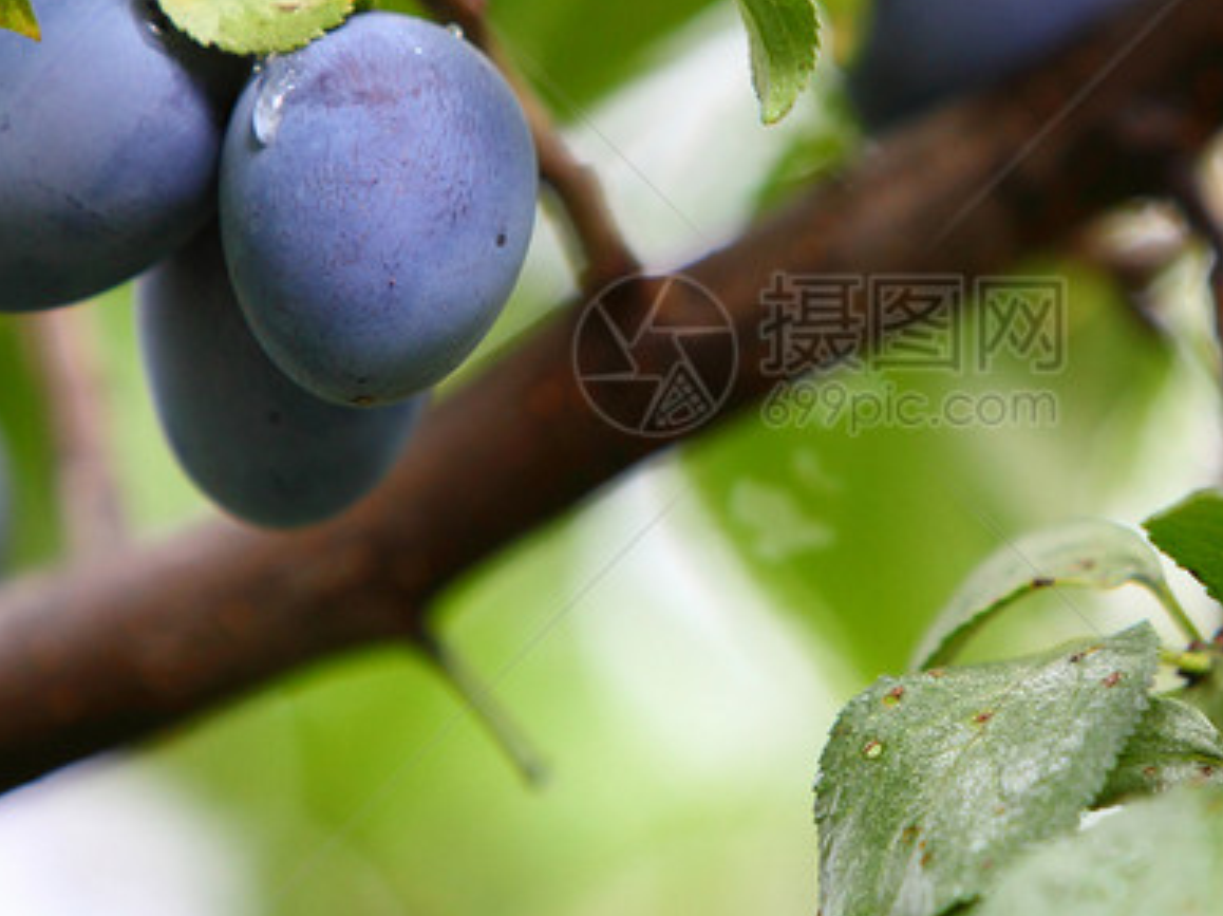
Prompt: Tell me the distance between the spot at pixel (1154, 901) and the cluster of plums located at (175, 201). Write numbers in words.
Response: Thirteen centimetres.

Prompt: I want to know how far the blue plum located at (375, 207) is from the camera. Write numbers in words.
Response: Thirty-two centimetres.

Prompt: Along the viewing direction, how far away is the smaller twig located at (470, 17)? Write numbers in words.
Response: Thirty-four centimetres.

Prompt: depth from camera for the spot at pixel (1215, 825)
Write numbers in words.
Response: Thirty centimetres.

Prompt: From where this photo was taken, how far away is the cluster of plums located at (175, 201)? Write numbers in words.
Response: Thirty-three centimetres.

Prompt: Camera-to-spot at pixel (1154, 901) range? Write numbers in words.
Response: Twenty-nine centimetres.

Prompt: Range to the spot at pixel (226, 404)? Write numbers in words.
Response: Thirty-five centimetres.

Prompt: The smaller twig located at (470, 17) to the blue plum located at (375, 207), how far? Write numbers in words.
Response: Three centimetres.

